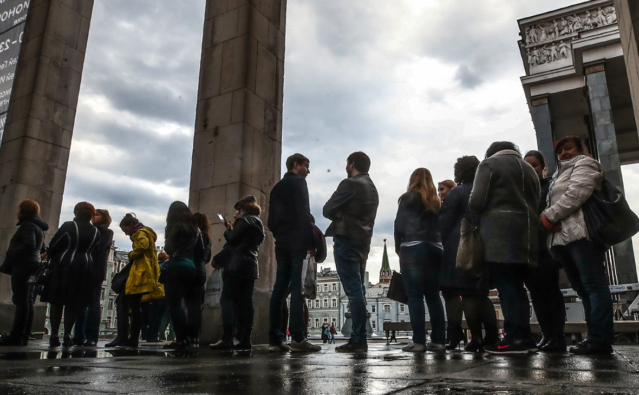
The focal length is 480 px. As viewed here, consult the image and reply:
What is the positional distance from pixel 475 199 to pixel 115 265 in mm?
69318

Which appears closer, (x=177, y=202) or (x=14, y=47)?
(x=177, y=202)

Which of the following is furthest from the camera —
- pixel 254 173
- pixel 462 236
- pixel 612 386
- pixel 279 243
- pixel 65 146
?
pixel 65 146

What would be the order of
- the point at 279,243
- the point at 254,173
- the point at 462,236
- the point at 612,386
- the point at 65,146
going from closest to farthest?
the point at 612,386
the point at 462,236
the point at 279,243
the point at 254,173
the point at 65,146

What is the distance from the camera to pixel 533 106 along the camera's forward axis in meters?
21.6

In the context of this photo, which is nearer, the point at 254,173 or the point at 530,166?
the point at 530,166

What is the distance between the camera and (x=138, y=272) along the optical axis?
213 inches

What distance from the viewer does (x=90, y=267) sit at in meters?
5.78

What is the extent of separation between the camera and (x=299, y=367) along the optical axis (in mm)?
2631

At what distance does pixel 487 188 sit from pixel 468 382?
223 cm

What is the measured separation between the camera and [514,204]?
12.4 feet

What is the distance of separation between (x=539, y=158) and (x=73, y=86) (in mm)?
10025

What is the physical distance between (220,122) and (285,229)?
127 inches

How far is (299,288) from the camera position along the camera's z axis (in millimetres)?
4562

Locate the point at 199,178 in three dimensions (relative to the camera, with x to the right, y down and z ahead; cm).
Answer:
(-179, -28, 719)

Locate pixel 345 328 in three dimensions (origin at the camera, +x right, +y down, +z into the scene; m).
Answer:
(0.54, 2.75, 10.16)

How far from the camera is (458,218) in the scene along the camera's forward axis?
15.7ft

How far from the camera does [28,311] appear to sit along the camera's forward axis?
5.46 m

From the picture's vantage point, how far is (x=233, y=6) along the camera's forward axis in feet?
25.7

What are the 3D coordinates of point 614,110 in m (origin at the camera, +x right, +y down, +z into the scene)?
(14.46, -4.28, 23.72)

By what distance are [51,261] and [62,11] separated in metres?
7.60

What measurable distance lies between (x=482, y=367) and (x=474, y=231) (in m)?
1.56

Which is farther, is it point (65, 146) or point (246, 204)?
point (65, 146)
